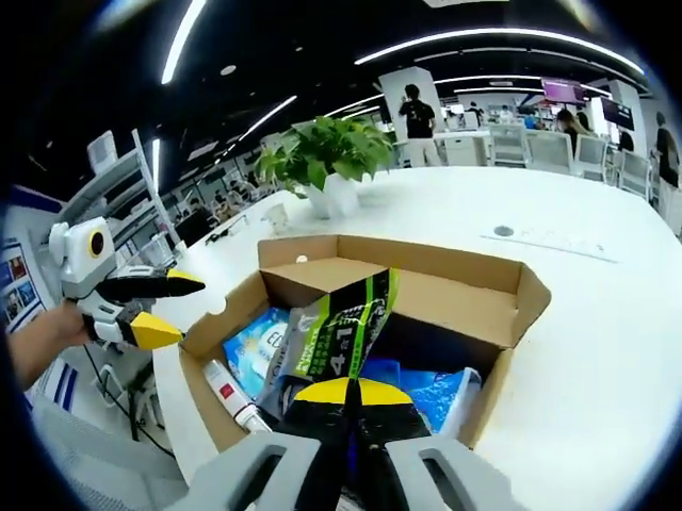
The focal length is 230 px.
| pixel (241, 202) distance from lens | 4843 mm |
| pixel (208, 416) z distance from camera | 125 mm |
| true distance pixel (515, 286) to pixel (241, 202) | 5712 mm |
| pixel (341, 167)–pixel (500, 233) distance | 377 mm |
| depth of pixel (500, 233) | 339 mm |
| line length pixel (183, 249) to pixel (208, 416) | 1347 mm |
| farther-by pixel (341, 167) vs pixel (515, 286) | 286 mm |
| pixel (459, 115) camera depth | 3773 mm |
